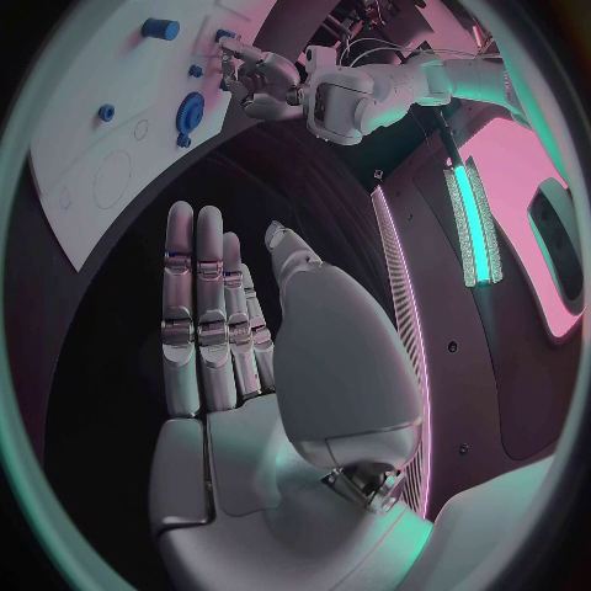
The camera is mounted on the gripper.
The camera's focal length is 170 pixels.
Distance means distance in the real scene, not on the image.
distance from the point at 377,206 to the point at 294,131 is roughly 1.74 metres
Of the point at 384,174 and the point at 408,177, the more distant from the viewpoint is the point at 384,174.
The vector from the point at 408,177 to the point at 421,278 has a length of 1.51 metres.
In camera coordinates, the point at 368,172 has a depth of 2.51 metres.
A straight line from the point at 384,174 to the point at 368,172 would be 0.30 metres long.
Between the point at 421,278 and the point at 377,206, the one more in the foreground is the point at 421,278.
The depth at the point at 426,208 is 1.50 metres.
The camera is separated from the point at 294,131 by 1.49 metres.
